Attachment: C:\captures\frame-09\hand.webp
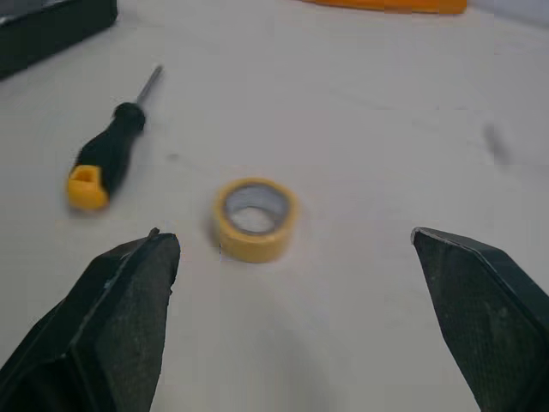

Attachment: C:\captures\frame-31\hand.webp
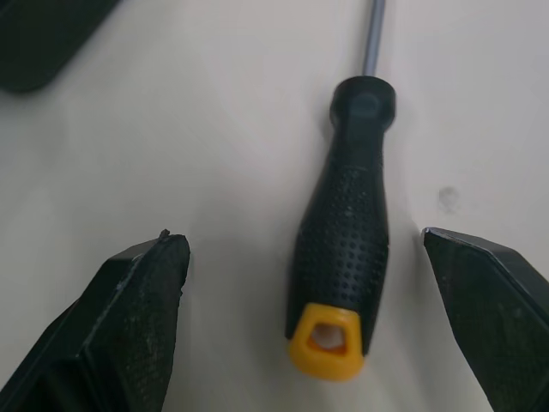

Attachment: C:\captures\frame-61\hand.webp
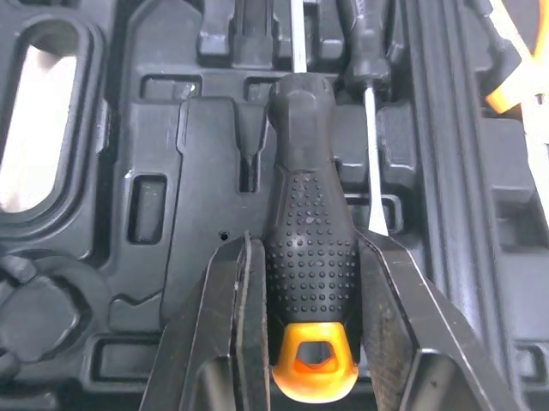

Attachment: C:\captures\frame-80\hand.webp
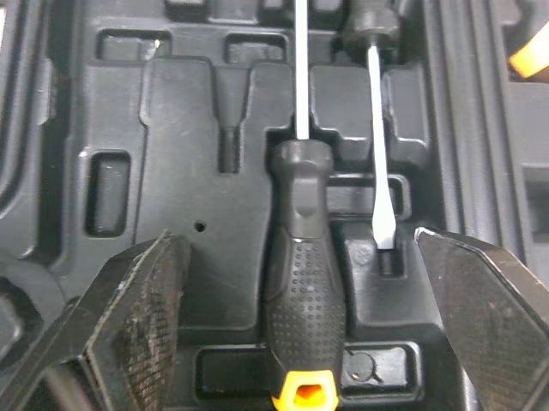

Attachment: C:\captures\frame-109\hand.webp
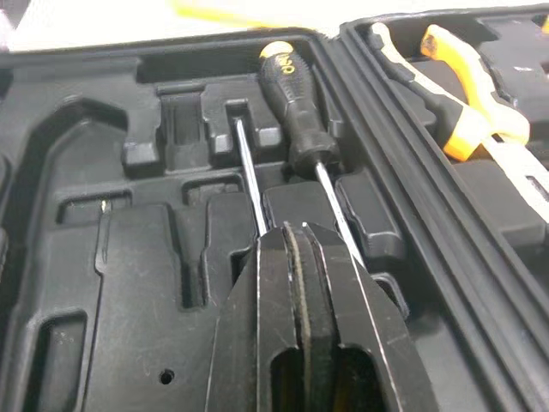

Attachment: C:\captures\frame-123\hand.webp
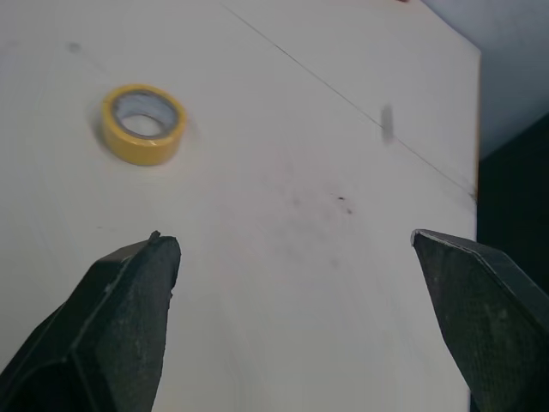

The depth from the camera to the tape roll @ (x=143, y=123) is 20.0 centimeters.
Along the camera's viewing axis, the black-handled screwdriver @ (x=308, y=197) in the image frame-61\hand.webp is 8.4 centimeters out.
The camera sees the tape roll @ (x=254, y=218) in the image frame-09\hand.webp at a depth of 19.4 centimeters.
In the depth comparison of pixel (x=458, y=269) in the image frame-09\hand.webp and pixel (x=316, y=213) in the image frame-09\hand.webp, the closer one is pixel (x=458, y=269) in the image frame-09\hand.webp.
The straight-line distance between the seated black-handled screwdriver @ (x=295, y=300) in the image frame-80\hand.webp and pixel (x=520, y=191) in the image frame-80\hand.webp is 8.0 centimeters.
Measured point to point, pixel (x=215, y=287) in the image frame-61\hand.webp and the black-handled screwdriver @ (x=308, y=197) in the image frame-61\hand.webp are 3.3 centimeters apart.
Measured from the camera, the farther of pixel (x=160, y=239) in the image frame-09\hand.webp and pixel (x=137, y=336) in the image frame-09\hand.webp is pixel (x=160, y=239) in the image frame-09\hand.webp.
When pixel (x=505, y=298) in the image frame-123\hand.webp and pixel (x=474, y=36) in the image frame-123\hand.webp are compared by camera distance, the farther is pixel (x=474, y=36) in the image frame-123\hand.webp.
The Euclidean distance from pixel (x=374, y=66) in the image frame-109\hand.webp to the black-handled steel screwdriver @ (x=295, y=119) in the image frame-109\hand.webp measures 5.0 centimeters.
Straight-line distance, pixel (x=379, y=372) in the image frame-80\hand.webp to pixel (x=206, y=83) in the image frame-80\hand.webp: 11.3 centimeters.
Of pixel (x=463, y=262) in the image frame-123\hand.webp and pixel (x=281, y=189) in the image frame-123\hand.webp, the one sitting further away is pixel (x=281, y=189) in the image frame-123\hand.webp.
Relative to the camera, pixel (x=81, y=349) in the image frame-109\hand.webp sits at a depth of 10.3 centimeters.
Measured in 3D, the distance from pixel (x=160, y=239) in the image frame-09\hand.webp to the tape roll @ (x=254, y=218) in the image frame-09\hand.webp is 10.8 centimeters.
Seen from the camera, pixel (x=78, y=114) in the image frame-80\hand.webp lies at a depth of 11.9 centimeters.
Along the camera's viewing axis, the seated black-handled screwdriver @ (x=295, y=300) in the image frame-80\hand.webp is 9.7 centimeters out.
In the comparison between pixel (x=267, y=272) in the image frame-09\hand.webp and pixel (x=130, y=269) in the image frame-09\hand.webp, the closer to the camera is pixel (x=130, y=269) in the image frame-09\hand.webp.
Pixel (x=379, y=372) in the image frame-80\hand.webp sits 11.0 centimeters from the camera.
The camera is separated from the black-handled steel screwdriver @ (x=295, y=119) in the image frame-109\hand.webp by 14.1 centimeters.
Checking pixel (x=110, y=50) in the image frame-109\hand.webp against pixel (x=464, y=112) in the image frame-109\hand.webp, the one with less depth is pixel (x=464, y=112) in the image frame-109\hand.webp.
